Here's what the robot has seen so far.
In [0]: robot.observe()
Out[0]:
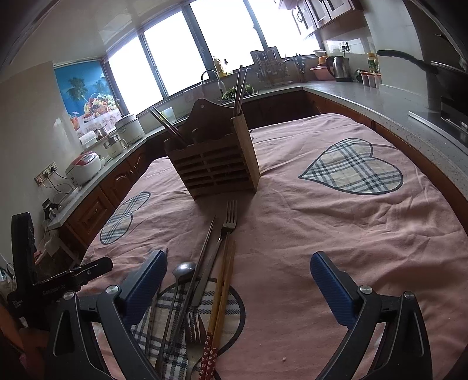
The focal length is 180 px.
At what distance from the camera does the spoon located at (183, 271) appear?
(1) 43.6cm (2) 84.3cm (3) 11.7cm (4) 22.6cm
4
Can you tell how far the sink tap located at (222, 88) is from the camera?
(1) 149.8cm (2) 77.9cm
1
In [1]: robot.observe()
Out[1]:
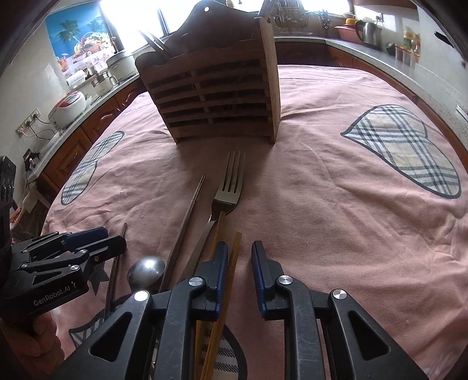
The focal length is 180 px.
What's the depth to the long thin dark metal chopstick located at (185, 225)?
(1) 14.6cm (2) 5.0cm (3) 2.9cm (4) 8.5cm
1
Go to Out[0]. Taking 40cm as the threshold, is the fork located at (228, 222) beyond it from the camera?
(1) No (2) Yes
1
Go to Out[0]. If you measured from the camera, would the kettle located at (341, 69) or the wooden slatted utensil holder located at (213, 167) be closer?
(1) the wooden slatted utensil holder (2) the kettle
1
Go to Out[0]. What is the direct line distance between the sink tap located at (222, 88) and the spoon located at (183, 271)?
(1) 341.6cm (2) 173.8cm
2
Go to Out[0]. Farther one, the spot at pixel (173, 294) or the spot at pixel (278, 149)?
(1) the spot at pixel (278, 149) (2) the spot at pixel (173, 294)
1
